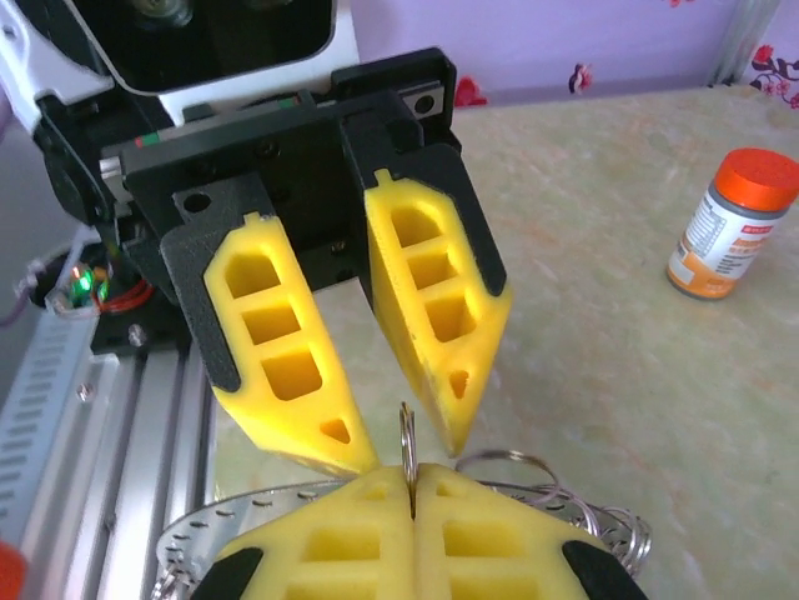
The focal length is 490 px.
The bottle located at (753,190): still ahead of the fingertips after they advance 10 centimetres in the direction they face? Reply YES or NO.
YES

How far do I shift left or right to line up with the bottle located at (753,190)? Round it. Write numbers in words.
twenty-three centimetres right

